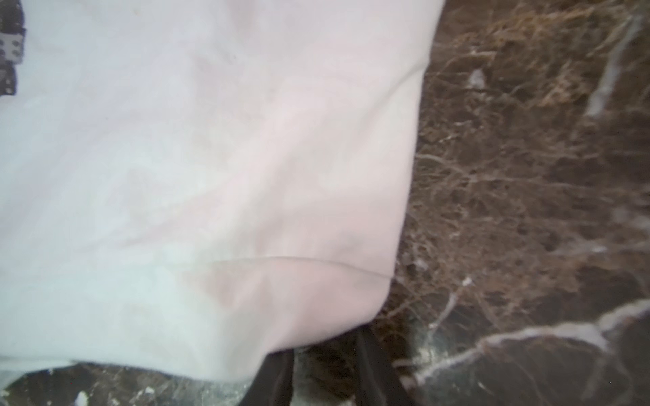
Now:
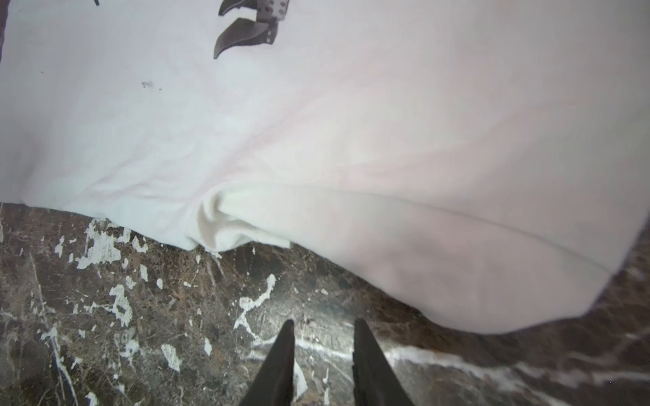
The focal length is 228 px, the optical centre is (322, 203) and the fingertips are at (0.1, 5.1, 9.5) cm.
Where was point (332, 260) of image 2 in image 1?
[121, 363]
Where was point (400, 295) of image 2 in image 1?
[209, 376]
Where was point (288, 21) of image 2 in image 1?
[28, 69]
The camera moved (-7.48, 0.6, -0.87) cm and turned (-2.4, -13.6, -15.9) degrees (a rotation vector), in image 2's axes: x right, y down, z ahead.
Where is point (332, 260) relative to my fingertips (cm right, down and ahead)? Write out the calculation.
In image 1: (121, 363)
Lens distortion: small
Corrected for the turn = (121, 363) rotated by (2.4, 13.6, 15.9) degrees = (178, 282)
Parallax in x = 178 - 332 = -154 px
Pixels from centre = 178 - 322 = -144 px
Depth = (focal length · move right - pixels from centre · move ahead) / parallax = (228 · (-7.48) - (-144) · (-0.87)) / (-154) = (-1705.44 - 125.28) / (-154) = -1830.72 / (-154) = 11.9 cm
Right of the camera ≈ 0.6 cm
Down from the camera ≈ 2.8 cm
Offset = (right, down, depth) - fingertips = (0.6, 2.8, 11.9) - (0.1, 5.1, 9.5) = (0.5, -2.3, 2.4) cm
Would the fingertips close on that exact spot? no
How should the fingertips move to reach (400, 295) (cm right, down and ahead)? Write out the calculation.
In image 1: (209, 376)
Lens distortion: small
Corrected for the turn = (209, 376) rotated by (2.4, 13.6, 15.9) degrees = (236, 320)
Parallax in x = 236 - 400 = -164 px
Pixels from centre = 236 - 322 = -86 px
Depth = (focal length · move right - pixels from centre · move ahead) / parallax = (228 · (-7.48) - (-86) · (-0.87)) / (-164) = (-1705.44 - 74.82) / (-164) = -1780.26 / (-164) = 10.9 cm
Right of the camera ≈ 3.7 cm
Down from the camera ≈ 4.1 cm
Offset = (right, down, depth) - fingertips = (3.7, 4.1, 10.9) - (0.1, 5.1, 9.5) = (3.6, -1.0, 1.4) cm
Would the fingertips close on that exact spot? no
